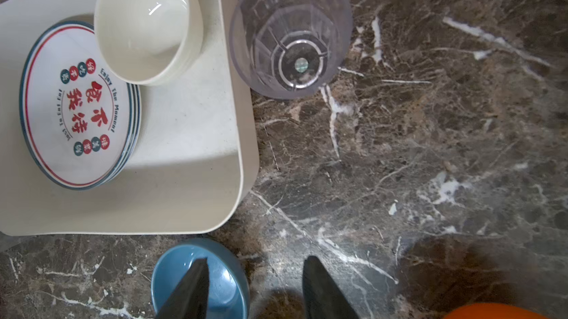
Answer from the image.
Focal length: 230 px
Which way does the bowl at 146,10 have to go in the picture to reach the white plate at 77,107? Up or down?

down

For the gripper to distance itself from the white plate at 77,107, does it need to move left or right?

right

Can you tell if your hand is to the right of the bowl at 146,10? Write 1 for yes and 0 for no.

1

